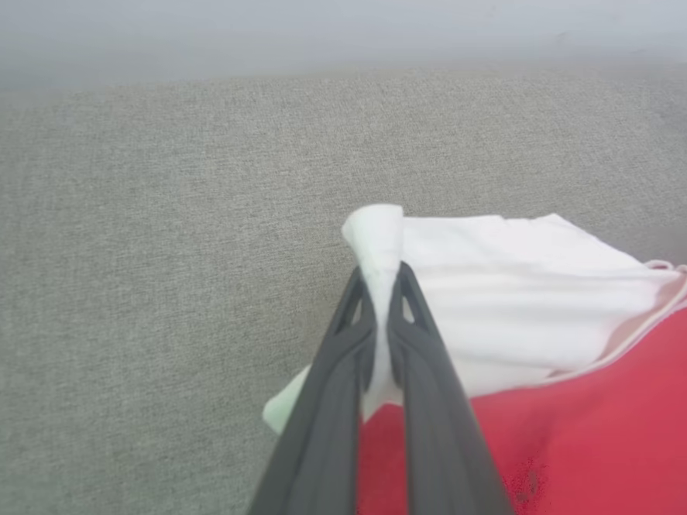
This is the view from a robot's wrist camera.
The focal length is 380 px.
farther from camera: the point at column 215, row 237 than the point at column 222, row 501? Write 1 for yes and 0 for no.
1
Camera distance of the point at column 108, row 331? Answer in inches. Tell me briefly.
It's about 7.6 inches away.
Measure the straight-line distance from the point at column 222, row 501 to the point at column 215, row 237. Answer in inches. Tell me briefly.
I get 4.9 inches.
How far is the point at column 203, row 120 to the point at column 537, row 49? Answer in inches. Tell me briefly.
Estimated: 16.9 inches.
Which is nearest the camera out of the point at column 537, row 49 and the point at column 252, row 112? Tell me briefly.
The nearer one is the point at column 252, row 112.
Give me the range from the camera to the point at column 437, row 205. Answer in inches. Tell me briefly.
About 9.1 inches.
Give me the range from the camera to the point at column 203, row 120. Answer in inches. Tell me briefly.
It's roughly 10.0 inches from the lens.
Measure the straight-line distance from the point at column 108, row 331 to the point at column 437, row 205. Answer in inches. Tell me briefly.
I get 7.3 inches.
